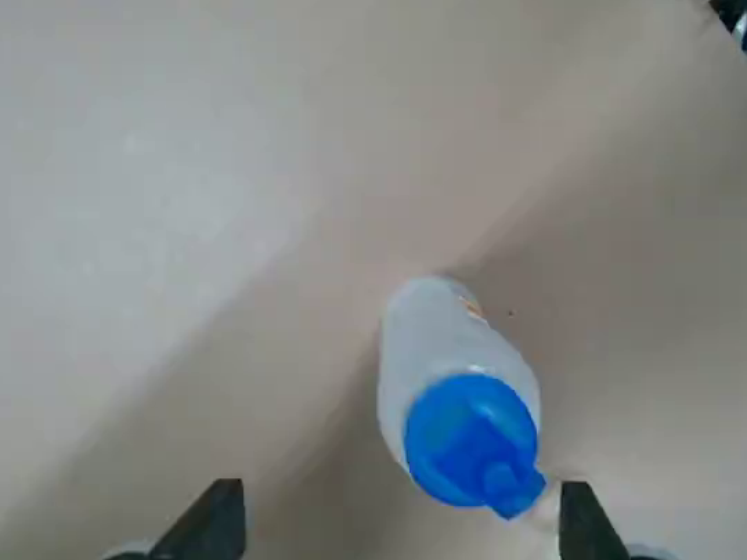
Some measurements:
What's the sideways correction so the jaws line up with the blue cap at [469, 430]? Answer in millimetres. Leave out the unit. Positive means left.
-23
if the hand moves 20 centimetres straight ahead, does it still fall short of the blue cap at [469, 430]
no
